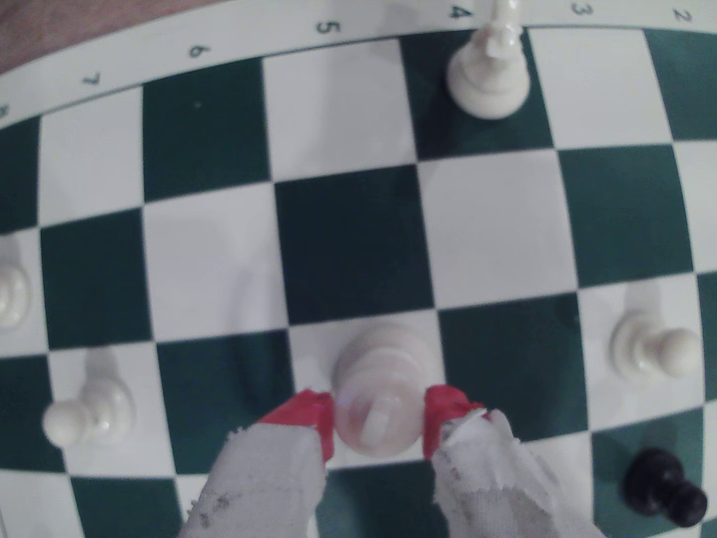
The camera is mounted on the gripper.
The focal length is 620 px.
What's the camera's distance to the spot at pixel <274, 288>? 0.158 m from the camera.
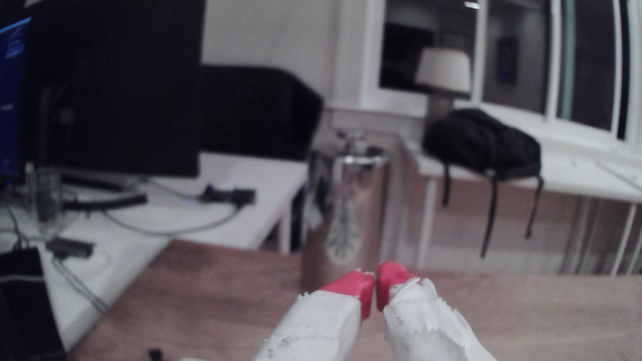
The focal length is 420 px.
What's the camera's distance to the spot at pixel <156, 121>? 0.633 m from the camera.
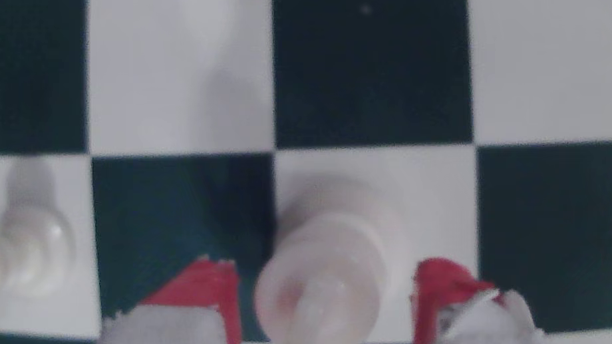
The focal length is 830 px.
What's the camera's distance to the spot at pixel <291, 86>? 0.157 m from the camera.
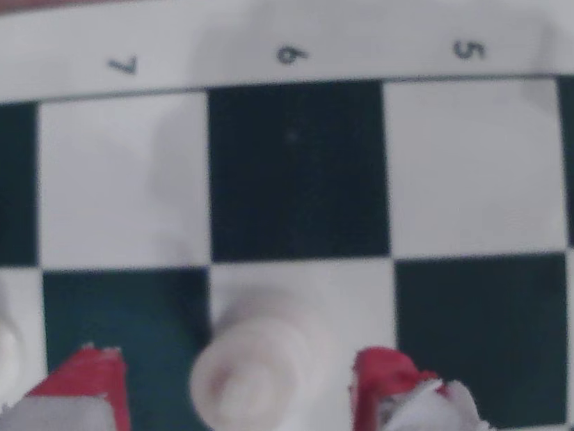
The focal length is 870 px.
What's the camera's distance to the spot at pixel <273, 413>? 0.125 m from the camera.
